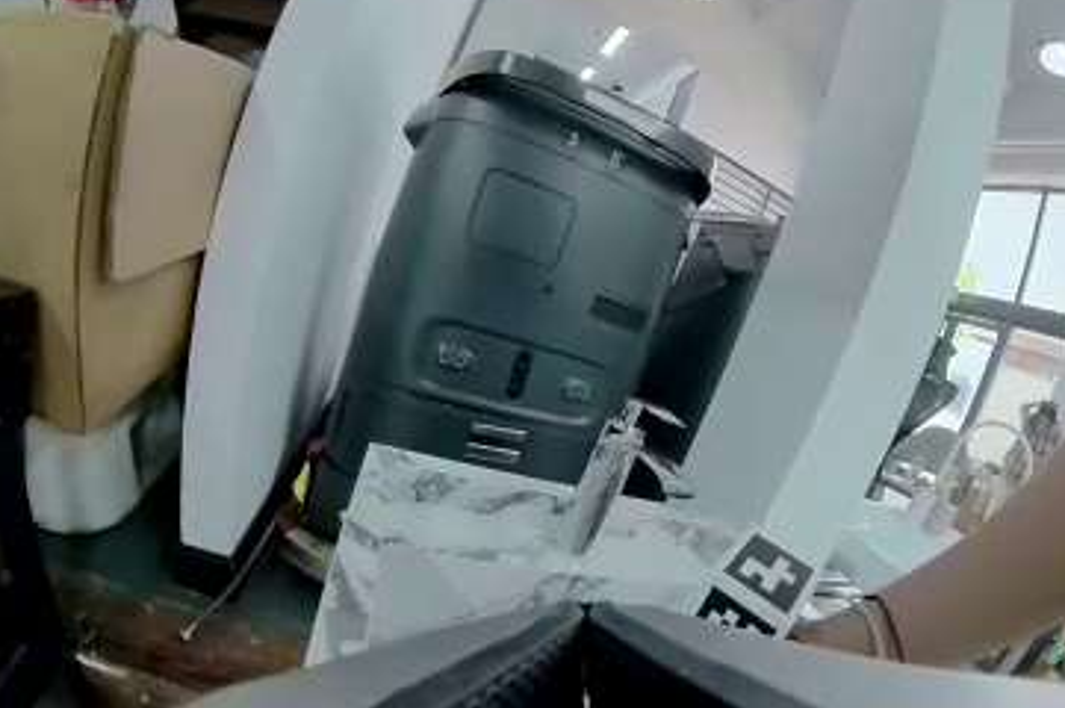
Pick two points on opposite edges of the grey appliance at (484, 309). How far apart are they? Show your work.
Actual size ≈ 51.4 cm
Edges: (371, 280), (648, 353)
Size in pixels = √((648 − 371)² + (353 − 280)²) = 286 px
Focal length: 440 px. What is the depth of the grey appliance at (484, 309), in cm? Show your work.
Distance from the camera = focal length × actual size ÷ size in pixels = 440 × 51.4 ÷ 286 = 79.1 cm
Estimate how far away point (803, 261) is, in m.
0.666
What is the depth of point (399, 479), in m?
0.415
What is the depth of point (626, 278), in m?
0.785
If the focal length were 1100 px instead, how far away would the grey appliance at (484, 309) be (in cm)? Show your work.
Distance from the camera = focal length × actual size ÷ size in pixels = 1100 × 51.4 ÷ 286 = 197.7 cm
